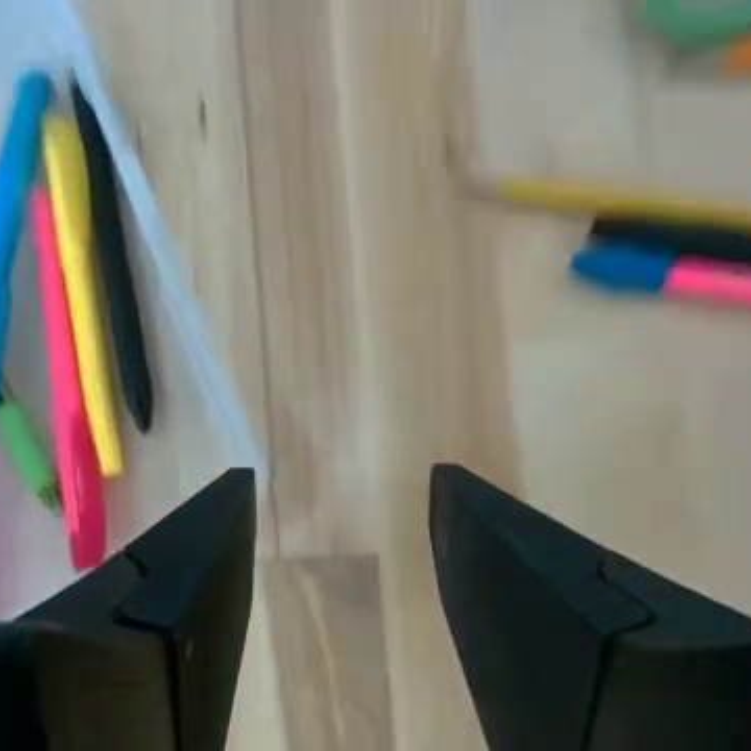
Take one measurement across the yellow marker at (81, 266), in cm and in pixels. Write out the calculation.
Physical size ≈ 13.1 cm
Opposite edges: (58, 116), (115, 475)
Size in the image = √((115 − 58)² + (475 − 116)²) = 363 px
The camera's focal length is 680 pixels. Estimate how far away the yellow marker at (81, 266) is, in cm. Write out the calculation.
Distance = focal length × physical size / size in the image = 680 × 13.1 / 363 = 24.5 cm
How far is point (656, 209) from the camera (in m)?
0.19
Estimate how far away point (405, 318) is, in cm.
21.0
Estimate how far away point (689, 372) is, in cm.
18.2
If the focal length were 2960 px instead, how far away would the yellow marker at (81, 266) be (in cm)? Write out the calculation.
Distance = focal length × physical size / size in the image = 2960 × 13.1 / 363 = 106.8 cm
